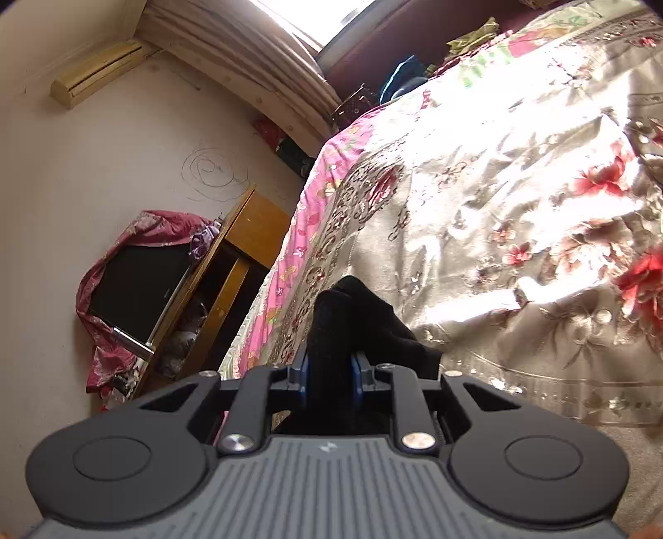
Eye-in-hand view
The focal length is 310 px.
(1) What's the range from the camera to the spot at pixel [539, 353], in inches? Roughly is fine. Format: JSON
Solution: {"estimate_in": 8}
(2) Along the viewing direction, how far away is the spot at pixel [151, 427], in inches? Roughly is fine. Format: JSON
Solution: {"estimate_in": 2}
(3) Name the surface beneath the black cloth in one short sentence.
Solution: The black cloth is over a bed with a shiny, flower-patterned cover.
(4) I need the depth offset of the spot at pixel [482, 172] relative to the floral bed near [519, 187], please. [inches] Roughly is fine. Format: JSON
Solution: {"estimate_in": 3}
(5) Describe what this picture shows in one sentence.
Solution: A tilted view of a bedroom shows a gripper holding a black cloth over a bed with a shiny floral cover, with a wooden piece of furniture, a pink-draped dark screen and a curtained window beyond.
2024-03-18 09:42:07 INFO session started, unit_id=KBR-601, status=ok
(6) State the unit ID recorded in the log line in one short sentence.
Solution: The unit ID is KBR-601.
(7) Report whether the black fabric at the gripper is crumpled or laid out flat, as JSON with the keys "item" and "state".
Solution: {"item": "black fabric", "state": "crumpled"}
